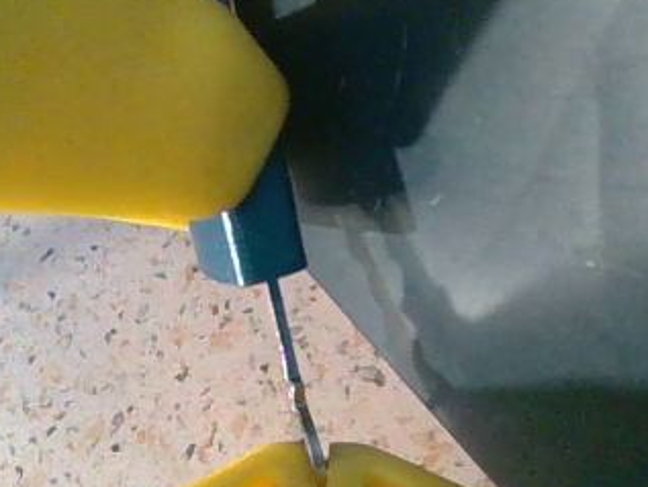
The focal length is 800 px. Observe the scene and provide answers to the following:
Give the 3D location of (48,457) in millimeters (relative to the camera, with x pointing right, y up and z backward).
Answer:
(-63, -48, -184)

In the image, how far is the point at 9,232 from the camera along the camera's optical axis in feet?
0.73

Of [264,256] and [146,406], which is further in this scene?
[146,406]

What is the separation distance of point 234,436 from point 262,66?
4.33 inches

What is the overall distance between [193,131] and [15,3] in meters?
0.02

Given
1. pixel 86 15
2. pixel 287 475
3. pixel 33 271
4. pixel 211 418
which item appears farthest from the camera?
pixel 33 271

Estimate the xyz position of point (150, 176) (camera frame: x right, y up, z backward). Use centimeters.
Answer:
(-1.6, 0.6, -7.2)

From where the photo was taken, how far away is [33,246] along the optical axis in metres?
0.22

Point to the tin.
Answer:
(636, 101)

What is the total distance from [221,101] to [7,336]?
155 mm

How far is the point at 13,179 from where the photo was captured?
64mm

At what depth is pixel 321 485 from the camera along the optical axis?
0.270 ft

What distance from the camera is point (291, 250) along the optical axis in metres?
0.09

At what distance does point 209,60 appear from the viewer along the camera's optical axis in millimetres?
70

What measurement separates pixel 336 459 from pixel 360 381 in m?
0.08

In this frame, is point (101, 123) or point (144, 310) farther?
point (144, 310)

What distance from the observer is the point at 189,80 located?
7.0cm

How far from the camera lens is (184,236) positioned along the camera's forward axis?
0.646ft
